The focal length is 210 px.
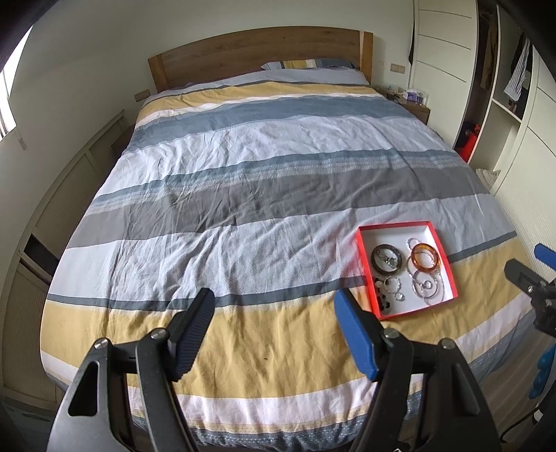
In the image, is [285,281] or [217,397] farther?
[285,281]

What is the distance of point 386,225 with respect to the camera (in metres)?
0.439

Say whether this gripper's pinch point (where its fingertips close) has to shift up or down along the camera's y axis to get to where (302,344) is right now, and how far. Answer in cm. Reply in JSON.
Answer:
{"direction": "down", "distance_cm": 15.7}

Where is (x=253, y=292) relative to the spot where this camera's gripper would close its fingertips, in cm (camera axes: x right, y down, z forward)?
(-4.1, 7.9, 27.7)

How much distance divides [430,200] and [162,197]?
82.0cm

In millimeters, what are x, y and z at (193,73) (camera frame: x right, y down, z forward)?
(-676, -1323, 1295)

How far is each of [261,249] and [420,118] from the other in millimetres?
1950

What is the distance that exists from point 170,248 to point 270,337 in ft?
1.041

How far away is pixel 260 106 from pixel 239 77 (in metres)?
0.492

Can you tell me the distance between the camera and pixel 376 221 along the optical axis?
48.5 centimetres

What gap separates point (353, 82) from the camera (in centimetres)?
118.1

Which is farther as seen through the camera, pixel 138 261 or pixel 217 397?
pixel 138 261

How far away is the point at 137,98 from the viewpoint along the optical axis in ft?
4.537

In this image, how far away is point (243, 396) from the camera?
285mm

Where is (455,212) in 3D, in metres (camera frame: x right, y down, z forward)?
(0.539, -0.065, 0.467)

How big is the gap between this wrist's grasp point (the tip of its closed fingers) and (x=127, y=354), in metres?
0.093

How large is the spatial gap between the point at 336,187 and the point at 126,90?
2093mm

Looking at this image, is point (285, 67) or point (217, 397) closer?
point (217, 397)

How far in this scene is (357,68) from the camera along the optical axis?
132.1cm

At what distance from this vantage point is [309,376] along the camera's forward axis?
29.6 centimetres

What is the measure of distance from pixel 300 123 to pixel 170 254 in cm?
72.6

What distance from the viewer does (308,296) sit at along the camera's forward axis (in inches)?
15.44

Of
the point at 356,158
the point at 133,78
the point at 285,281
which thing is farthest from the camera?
the point at 133,78

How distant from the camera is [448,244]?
41.8cm

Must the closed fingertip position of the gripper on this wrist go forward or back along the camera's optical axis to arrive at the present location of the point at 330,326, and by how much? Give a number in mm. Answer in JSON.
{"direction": "forward", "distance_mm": 216}

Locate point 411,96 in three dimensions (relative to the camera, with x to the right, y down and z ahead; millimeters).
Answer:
(1229, -1239, 1334)

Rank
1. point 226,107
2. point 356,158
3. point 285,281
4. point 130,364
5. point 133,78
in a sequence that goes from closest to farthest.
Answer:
1. point 130,364
2. point 285,281
3. point 356,158
4. point 226,107
5. point 133,78
